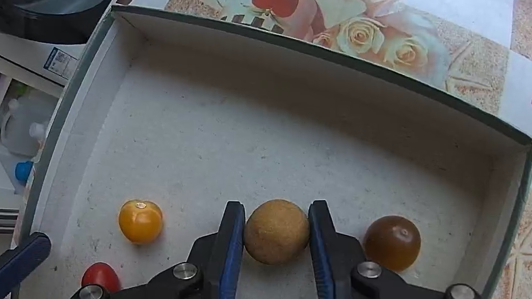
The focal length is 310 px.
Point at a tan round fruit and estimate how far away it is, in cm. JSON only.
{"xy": [276, 231], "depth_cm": 10.8}
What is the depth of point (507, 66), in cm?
12.2
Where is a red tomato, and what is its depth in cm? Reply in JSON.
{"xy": [100, 276], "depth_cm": 12.7}
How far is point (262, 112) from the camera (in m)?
0.144
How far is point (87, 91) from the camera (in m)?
0.150
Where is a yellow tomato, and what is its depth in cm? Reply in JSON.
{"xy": [140, 221], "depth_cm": 12.7}
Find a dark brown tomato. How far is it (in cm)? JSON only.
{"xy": [392, 242], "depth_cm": 10.2}
